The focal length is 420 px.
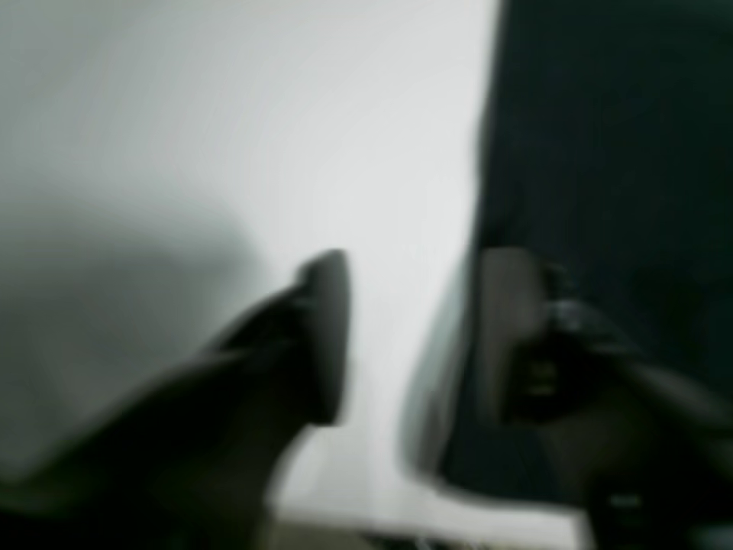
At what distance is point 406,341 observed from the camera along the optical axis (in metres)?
0.24

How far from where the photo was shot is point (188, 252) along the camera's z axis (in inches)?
9.89

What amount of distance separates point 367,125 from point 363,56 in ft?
0.14

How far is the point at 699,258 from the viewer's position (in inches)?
7.21

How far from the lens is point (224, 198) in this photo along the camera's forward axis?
254 mm

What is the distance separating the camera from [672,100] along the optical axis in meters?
0.23

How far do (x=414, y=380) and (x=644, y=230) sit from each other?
146 millimetres

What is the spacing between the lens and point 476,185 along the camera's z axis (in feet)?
0.81

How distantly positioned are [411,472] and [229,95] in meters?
0.24

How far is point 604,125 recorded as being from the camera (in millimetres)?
237

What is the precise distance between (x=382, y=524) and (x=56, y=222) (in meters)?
0.24

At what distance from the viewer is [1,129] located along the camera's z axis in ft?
0.87

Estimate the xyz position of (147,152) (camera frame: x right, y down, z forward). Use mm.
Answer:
(-124, -71, 259)

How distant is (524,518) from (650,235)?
160 millimetres

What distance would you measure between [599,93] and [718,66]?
3.03 inches

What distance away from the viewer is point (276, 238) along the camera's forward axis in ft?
0.82

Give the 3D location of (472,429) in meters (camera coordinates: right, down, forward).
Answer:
(0.058, 0.084, 0.219)

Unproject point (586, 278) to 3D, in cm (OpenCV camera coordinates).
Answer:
(10.8, 0.2, 19.1)
